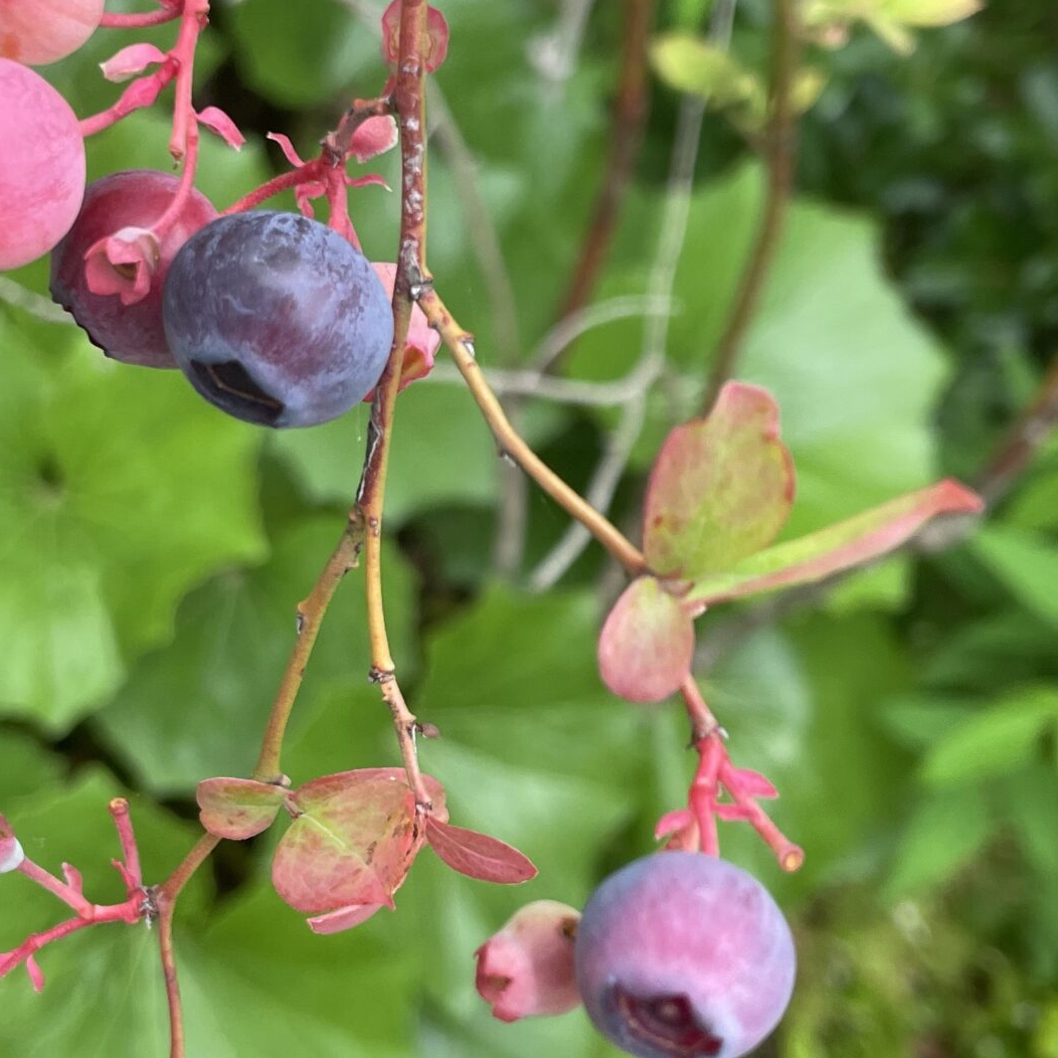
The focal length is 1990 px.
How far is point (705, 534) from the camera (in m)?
0.13
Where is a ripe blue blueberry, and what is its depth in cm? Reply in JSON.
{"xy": [277, 319], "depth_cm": 11.6}
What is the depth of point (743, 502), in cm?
12.8
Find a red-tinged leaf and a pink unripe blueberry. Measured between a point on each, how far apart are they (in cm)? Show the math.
Red-tinged leaf: at (835, 545), depth: about 14.4 cm
Pink unripe blueberry: at (686, 959), depth: about 13.9 cm
Difference in the image plane: about 3.1 cm
Depth difference = 14.4 - 13.9 = 0.5 cm
Total distance = sqrt(difference in the image plane^2 + depth difference^2) = sqrt(3.1^2 + 0.5^2) = 3.1 cm
